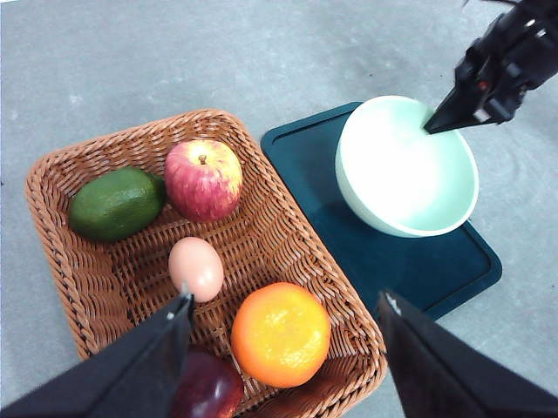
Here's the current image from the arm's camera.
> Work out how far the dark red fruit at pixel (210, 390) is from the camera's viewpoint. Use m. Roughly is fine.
0.27
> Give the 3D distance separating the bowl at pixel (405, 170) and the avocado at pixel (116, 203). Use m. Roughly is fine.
0.29
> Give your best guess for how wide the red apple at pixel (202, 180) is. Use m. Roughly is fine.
0.07
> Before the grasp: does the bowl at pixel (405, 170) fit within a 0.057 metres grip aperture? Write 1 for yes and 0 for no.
0
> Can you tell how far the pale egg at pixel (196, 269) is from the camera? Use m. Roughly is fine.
0.33
